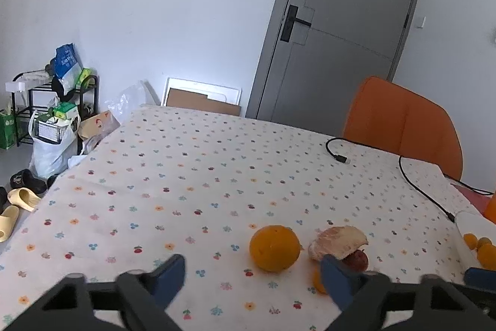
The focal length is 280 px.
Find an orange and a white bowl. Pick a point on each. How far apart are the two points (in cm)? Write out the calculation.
Orange: pixel (274, 247), depth ≈ 20.5 cm
White bowl: pixel (468, 222), depth ≈ 33.2 cm
Gap in the image plane ≈ 30.8 cm
Depth gap = 33.2 − 20.5 = 12.7 cm
Total distance = √(gap in the image plane² + depth gap²) = √(30.8² + 12.7²) = 33.3 cm
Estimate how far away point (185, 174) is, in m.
0.309
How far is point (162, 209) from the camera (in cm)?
24.8
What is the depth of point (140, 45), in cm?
141.3
